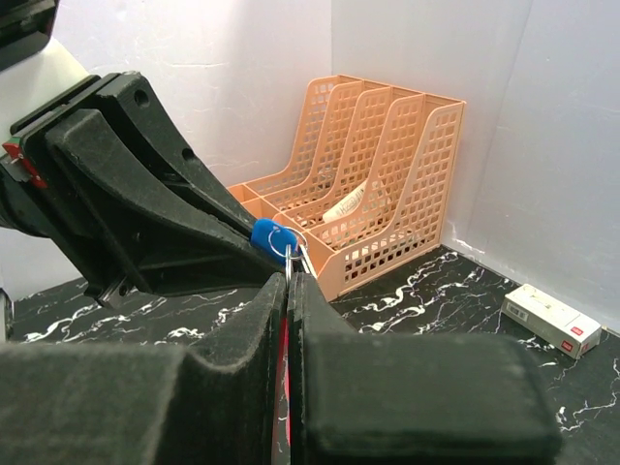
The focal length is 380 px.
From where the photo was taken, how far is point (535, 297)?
1.834 feet

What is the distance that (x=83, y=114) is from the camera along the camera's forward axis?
148 millimetres

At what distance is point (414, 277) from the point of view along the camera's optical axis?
0.664m

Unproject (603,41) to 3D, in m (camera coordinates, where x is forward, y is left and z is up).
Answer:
(0.478, -0.370, 0.247)

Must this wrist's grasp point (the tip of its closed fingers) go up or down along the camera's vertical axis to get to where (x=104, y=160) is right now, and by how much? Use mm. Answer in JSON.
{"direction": "up", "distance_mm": 47}

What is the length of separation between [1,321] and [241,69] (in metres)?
0.605

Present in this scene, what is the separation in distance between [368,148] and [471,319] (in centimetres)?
36.5

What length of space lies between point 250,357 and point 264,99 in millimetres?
803

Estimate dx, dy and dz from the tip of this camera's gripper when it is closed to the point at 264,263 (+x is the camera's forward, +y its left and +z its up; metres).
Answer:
(0.035, 0.014, 0.003)

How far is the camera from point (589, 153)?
1.732 feet

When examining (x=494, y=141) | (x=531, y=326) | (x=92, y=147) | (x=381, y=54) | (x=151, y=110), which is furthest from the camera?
(x=381, y=54)

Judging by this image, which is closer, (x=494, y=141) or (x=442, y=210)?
(x=494, y=141)

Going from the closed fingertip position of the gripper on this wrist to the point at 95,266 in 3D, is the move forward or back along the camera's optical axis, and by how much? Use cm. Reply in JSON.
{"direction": "forward", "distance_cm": 3.6}

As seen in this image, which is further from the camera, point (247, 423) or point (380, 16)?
point (380, 16)

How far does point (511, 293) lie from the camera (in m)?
0.572

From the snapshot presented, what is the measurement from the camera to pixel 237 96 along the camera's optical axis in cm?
76.4

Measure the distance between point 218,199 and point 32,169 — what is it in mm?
74

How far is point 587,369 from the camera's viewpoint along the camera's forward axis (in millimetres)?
489

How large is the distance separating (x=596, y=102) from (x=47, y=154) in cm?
62.0

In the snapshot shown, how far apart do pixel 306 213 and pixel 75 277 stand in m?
0.443

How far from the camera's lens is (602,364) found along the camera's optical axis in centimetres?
49.4

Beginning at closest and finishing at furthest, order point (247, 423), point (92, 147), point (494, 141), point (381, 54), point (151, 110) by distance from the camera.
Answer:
point (247, 423) < point (92, 147) < point (151, 110) < point (494, 141) < point (381, 54)

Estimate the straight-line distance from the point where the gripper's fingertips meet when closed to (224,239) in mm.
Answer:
45

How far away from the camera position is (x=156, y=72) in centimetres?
66.0

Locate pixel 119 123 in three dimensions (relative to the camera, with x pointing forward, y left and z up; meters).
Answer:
(0.162, 0.082, 0.048)

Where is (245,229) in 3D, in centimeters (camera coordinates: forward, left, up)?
(18.6, 3.2, 0.3)

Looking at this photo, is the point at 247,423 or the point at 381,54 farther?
the point at 381,54
